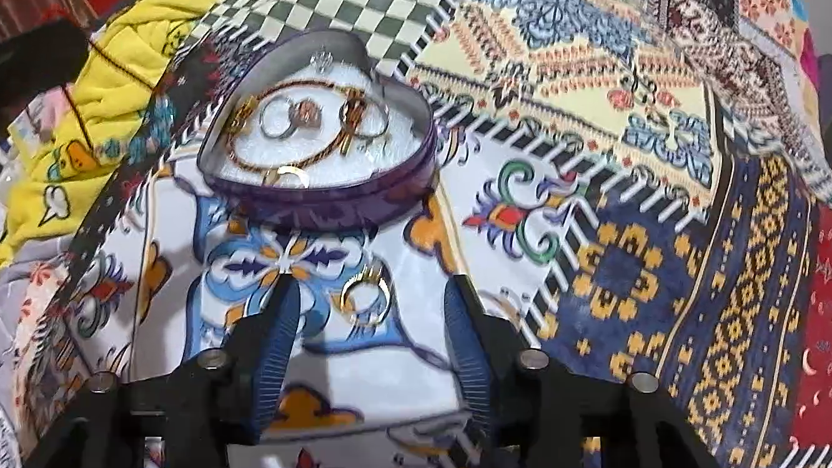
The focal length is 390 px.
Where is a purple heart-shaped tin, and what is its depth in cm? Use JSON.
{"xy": [316, 203], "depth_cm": 14.0}
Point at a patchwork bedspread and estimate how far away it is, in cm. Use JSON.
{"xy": [629, 152], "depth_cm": 13.9}
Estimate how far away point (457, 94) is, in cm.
18.6
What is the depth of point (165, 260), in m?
0.157
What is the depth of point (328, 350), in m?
0.133
